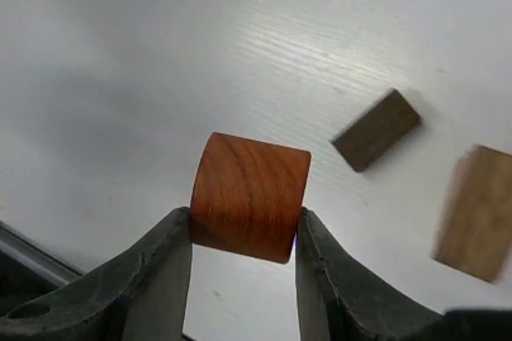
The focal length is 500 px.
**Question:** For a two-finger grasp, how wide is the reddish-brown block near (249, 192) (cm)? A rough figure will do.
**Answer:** 3 cm

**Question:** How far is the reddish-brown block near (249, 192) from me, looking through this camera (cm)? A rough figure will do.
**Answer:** 15 cm

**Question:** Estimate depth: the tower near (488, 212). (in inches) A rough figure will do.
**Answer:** 9 in

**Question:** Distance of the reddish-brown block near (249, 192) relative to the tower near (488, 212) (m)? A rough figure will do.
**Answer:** 0.14 m

